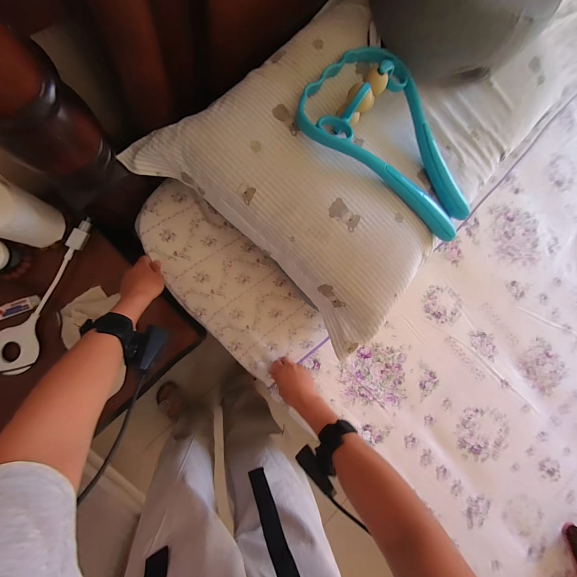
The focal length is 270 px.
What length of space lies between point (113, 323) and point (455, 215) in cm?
53.2

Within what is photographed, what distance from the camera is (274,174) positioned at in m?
0.382

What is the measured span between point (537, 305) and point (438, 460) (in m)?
0.528

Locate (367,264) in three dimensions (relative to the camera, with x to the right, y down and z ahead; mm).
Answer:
(116, -35, 402)

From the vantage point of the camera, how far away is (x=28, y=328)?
49.5cm

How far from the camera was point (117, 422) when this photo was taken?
920 mm

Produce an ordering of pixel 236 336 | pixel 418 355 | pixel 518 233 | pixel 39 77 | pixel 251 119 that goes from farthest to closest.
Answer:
pixel 518 233, pixel 418 355, pixel 236 336, pixel 251 119, pixel 39 77

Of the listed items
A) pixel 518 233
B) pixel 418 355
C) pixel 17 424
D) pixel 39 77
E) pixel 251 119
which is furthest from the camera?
pixel 518 233

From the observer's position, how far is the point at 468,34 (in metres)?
0.361

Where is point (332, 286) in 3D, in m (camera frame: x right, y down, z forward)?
(0.068, -0.003, 0.415)

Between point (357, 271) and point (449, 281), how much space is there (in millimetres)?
450

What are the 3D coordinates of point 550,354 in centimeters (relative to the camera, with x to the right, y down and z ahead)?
(77.1, 19.3, 80.3)

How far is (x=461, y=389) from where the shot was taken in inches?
28.51

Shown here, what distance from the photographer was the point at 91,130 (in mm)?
333

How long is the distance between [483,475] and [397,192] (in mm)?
804

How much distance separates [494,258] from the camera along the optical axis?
29.48 inches

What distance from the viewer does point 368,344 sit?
0.654 m

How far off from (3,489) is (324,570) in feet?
1.448

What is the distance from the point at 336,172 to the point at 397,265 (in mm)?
163

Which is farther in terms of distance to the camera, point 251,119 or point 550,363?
point 550,363

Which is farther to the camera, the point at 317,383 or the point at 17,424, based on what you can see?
the point at 317,383

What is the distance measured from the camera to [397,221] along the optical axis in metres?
0.409
